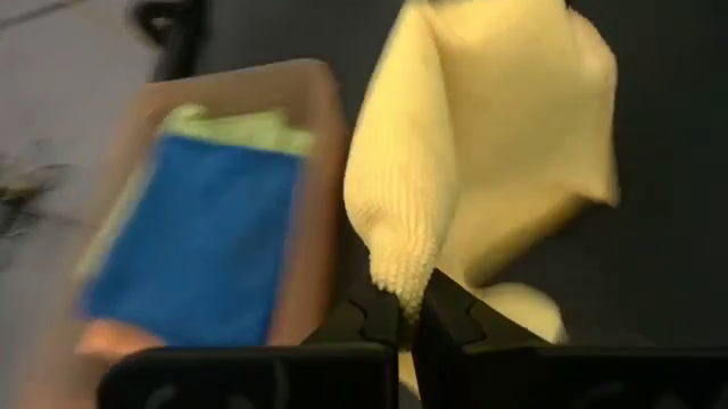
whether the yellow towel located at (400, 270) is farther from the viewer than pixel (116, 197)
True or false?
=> false
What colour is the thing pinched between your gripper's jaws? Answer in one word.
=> Yellow
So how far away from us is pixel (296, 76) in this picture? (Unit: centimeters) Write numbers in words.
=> twenty-six centimetres
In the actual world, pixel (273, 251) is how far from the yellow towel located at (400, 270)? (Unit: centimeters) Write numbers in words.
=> eighteen centimetres
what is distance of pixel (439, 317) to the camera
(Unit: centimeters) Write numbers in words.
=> seven centimetres
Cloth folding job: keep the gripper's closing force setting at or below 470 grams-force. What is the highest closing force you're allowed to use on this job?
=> The highest closing force allowed is 470 grams-force.
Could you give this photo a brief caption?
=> Gripper holding up a cloth
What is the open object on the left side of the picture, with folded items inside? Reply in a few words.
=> A bin of folded cloths
